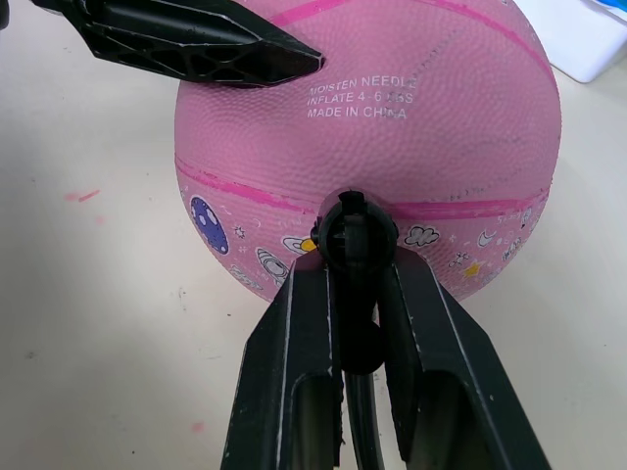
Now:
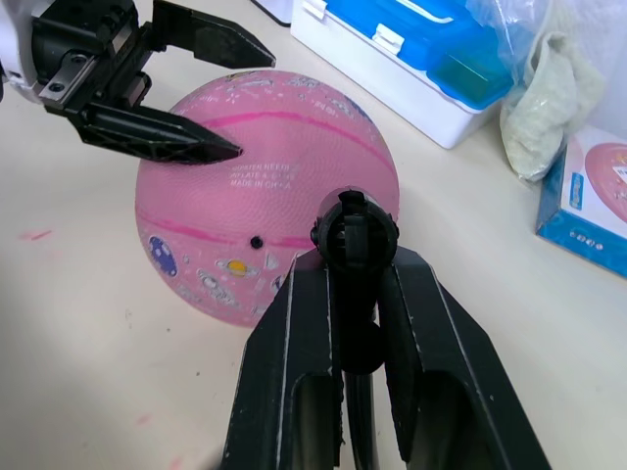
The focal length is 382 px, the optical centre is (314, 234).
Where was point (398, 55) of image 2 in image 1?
out of view
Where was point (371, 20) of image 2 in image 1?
out of view
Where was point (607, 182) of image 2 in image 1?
out of view
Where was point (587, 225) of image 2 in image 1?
out of view
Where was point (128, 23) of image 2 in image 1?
out of view
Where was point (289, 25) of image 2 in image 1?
out of view
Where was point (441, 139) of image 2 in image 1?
[575, 69]
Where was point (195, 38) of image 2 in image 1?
out of view
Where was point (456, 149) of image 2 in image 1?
[596, 83]
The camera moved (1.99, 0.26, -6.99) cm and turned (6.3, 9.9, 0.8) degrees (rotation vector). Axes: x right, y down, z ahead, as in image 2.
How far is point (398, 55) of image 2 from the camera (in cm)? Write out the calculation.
Same point in image 1: out of view, so can't triangulate
Depth by eye ≈ 44.2 cm
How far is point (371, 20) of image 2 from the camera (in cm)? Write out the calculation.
Same point in image 1: out of view, so can't triangulate
Depth by eye ≈ 45.1 cm
